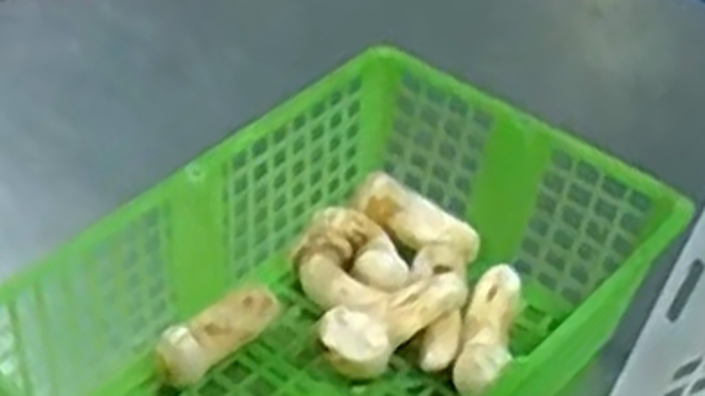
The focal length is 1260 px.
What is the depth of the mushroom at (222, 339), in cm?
68.7
